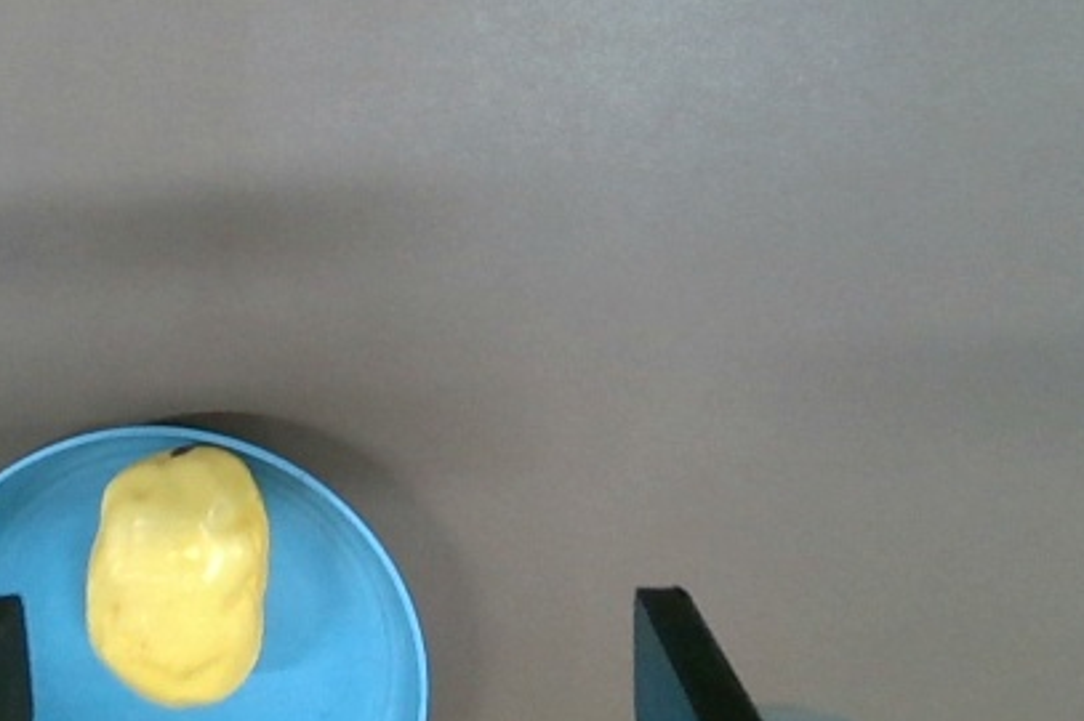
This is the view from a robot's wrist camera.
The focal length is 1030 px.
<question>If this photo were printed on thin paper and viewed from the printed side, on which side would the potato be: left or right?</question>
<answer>Left.</answer>
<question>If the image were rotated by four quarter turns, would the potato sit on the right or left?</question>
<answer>Left.</answer>
